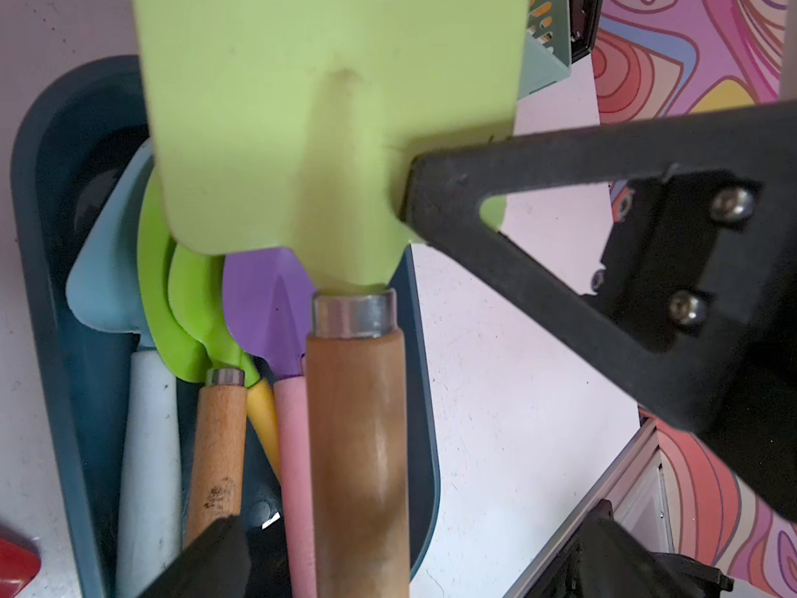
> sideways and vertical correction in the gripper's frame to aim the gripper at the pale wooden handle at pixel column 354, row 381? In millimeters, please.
left: 12 mm, up: 32 mm
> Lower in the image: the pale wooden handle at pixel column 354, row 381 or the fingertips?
the fingertips
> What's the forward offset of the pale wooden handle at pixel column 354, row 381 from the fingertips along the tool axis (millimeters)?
12 mm
